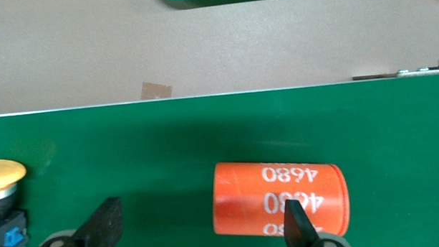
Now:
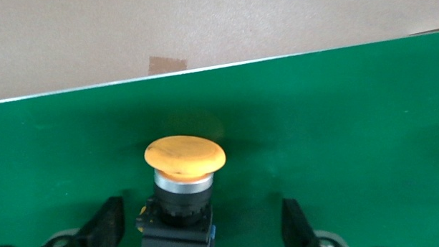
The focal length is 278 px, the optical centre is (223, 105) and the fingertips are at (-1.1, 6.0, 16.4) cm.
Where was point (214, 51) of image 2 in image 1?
[194, 80]
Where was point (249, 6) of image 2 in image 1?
[223, 47]
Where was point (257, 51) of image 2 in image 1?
[228, 82]
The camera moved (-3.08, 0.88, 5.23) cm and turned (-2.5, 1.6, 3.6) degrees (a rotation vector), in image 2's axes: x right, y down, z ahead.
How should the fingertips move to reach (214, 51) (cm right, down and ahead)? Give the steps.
Match in image 1: (194, 80)
Lens distortion: small
Corrected for the turn = (194, 80) rotated by (2.5, -1.6, -3.6) degrees = (184, 70)
Disparity in x = 184 − 214 = -30 px
Pixels from centre = 184 − 223 = -39 px
Depth = (focal length × move right − pixels from centre × move ahead) / disparity = (278 × (-3.08) − (-39) × 5.23) / (-30) = (-856.24 − (-203.97)) / (-30) = -652.27 / (-30) = 21.7 cm
Right of the camera = (x − centre x) × depth / focal length = (214 − 223) × 21.7 / 278 = -0.7 cm
Down from the camera = (y − centre y) × depth / focal length = (51 − 105) × 21.7 / 278 = -4.2 cm
Offset = (right, down, depth) − fingertips = (-0.7, -4.2, 21.7) − (-1.1, 6.0, 16.4) = (0.4, -10.2, 5.3) cm
Between the fingers? no
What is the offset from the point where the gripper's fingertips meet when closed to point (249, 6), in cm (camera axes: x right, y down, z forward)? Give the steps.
Match in image 1: (223, 47)
Lens distortion: small
Corrected for the turn = (223, 47) rotated by (2.5, -1.6, -3.6) degrees = (211, 35)
Disparity in x = 211 − 249 = -38 px
Pixels from centre = 211 − 223 = -12 px
Depth = (focal length × move right − pixels from centre × move ahead) / disparity = (278 × (-3.08) − (-12) × 5.23) / (-38) = (-856.24 − (-62.76)) / (-38) = -793.48 / (-38) = 20.9 cm
Right of the camera = (x − centre x) × depth / focal length = (249 − 223) × 20.9 / 278 = 2.0 cm
Down from the camera = (y − centre y) × depth / focal length = (6 − 105) × 20.9 / 278 = -7.4 cm
Offset = (right, down, depth) − fingertips = (2.0, -7.4, 20.9) − (-1.1, 6.0, 16.4) = (3.1, -13.4, 4.5) cm
Between the fingers? no
